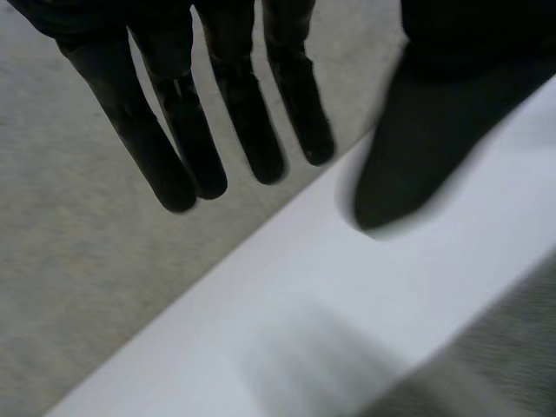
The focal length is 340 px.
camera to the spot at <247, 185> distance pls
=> ~63.6 cm
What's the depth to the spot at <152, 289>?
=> ~58.4 cm
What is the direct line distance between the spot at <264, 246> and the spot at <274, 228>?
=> ~4.6 cm
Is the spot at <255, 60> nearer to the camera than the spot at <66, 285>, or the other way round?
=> the spot at <66, 285>
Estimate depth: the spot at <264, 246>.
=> ~57.0 cm
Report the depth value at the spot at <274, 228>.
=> ~60.4 cm
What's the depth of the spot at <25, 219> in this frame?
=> ~50.2 cm
